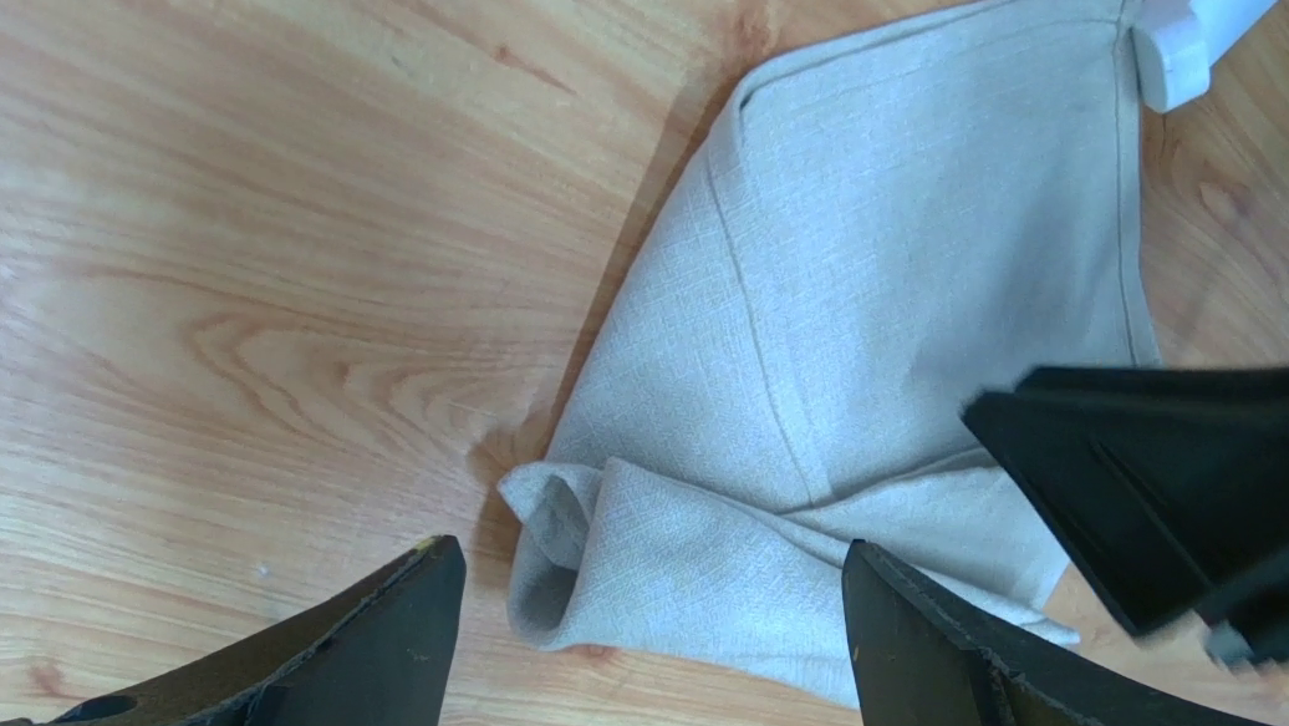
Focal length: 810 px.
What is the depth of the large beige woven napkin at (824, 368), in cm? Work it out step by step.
Real size ≈ 20.3 cm
Opposite edges: (805, 48), (845, 702)
Size in the image = √((845 - 805)² + (702 - 48)²) = 655 px
Distance = focal length × real size / size in the image = 810 × 20.3 / 655 = 25.1 cm
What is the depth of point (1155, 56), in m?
0.273
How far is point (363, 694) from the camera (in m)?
0.099
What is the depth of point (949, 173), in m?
0.263
